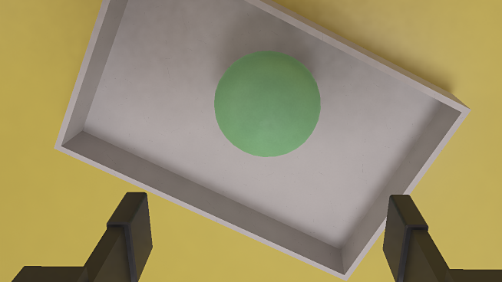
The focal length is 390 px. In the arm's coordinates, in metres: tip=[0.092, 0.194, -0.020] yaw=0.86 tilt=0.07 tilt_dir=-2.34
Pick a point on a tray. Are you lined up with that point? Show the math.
Tray: pixel (180, 142)
Where the gripper would land: (277, 156)
Error right in the picture ≈ -0.057 m
Error up in the picture ≈ -0.012 m, after correcting for the viewing angle (in raw pixels, the point is above the landing spot)
Picture right, in the arm's axes = (cos(yaw), sin(yaw)) = (cos(0.86), sin(0.86)) = (0.652, 0.758)
Picture up, in the arm's axes = (-sin(yaw), cos(yaw)) = (-0.758, 0.652)
Move = error right × picture right + error up × picture up = -0.057 × (0.652, 0.758) + (-0.012) × (-0.758, 0.652) = (-0.028, -0.051) m
New position = tip + move = (0.092, 0.194) + (-0.028, -0.051) = (0.064, 0.143) m
Distance to move = √((-0.028)² + (-0.051)²) = 0.058 m
Lined up (within 0.02 m)? 0.058 ≥ 0.02, so no
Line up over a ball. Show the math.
Ball: pixel (267, 103)
Where the gripper would land: (277, 156)
Error right in the picture ≈ -0.004 m
Error up in the picture ≈ 0.031 m
Picture right, in the arm's axes = (cos(yaw), sin(yaw)) = (cos(0.86), sin(0.86)) = (0.652, 0.758)
Picture up, in the arm's axes = (-sin(yaw), cos(yaw)) = (-0.758, 0.652)
Move = error right × picture right + error up × picture up = -0.004 × (0.652, 0.758) + 0.031 × (-0.758, 0.652) = (-0.026, 0.017) m
New position = tip + move = (0.092, 0.194) + (-0.026, 0.017) = (0.066, 0.211) m
Distance to move = √((-0.026)² + 0.017²) = 0.031 m
Already lined up (within 0.02 m)? 0.031 ≥ 0.02, so no
